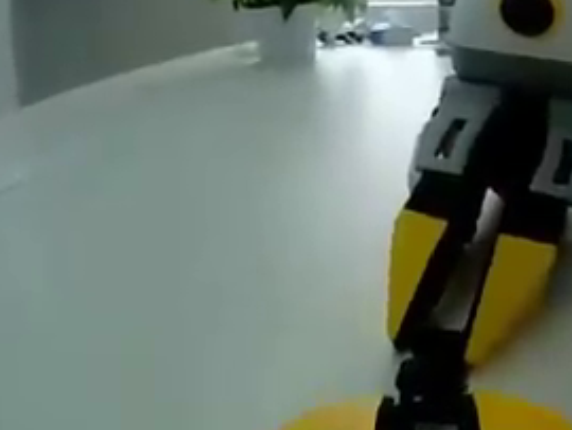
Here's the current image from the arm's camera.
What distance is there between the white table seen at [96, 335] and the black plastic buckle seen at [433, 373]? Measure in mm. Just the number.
138
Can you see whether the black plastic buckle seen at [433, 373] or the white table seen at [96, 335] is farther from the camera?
white table
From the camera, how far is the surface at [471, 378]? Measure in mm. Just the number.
132
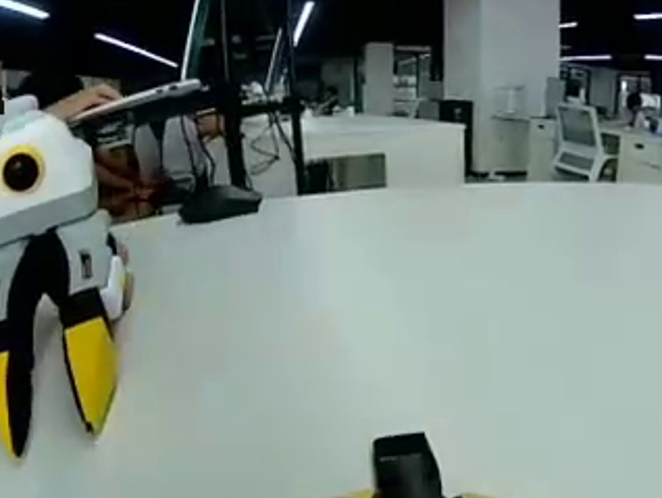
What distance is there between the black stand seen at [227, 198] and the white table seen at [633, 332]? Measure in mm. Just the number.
440
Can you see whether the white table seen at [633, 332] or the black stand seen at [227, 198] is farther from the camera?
black stand
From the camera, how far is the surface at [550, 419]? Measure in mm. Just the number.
147
